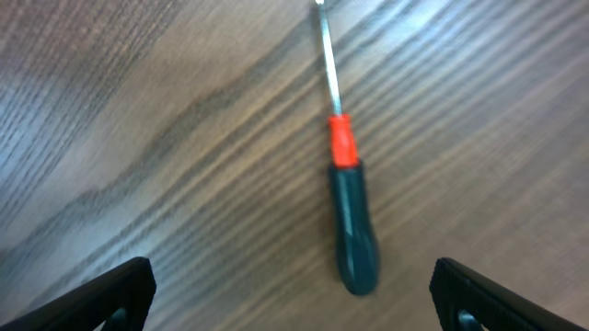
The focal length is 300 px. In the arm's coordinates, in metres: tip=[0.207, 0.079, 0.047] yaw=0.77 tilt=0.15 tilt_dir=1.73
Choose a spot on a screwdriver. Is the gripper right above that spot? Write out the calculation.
Screwdriver: at (356, 248)
Going straight down, the gripper lands at: (282, 191)
Error right in the image ≈ 0.036 m
Error up in the image ≈ -0.024 m
Image right, in the arm's axes = (cos(yaw), sin(yaw)) = (cos(0.77), sin(0.77)) = (0.718, 0.696)
Image up, in the arm's axes = (-sin(yaw), cos(yaw)) = (-0.696, 0.718)
Move = error right * image right + error up * image up = 0.036 * (0.718, 0.696) + (-0.024) * (-0.696, 0.718) = (0.043, 0.008) m
Target = tip + move = (0.207, 0.079) + (0.043, 0.008) = (0.250, 0.087) m
Distance to move = sqrt(0.043^2 + 0.008^2) = 0.044 m
Lined up (within 0.02 m)? 0.044 >= 0.02, so no
